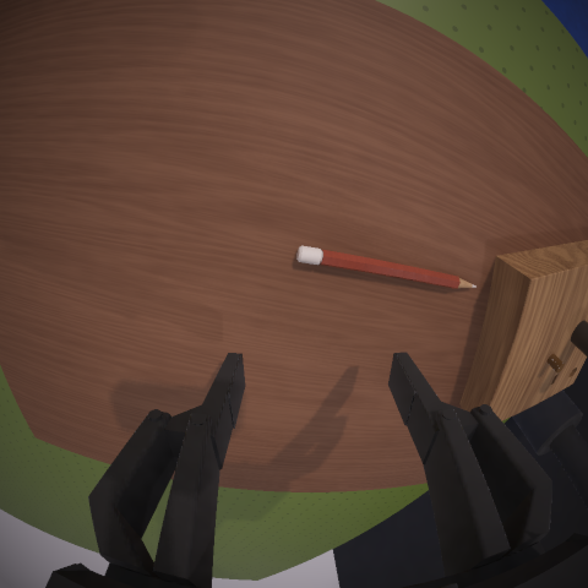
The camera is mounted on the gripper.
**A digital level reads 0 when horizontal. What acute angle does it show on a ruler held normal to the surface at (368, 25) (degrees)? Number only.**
90

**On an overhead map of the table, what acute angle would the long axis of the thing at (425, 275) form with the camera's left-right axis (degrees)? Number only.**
12

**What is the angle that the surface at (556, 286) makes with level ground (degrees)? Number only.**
0

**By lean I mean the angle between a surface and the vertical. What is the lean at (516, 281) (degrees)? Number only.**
0

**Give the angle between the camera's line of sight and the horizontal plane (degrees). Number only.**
61

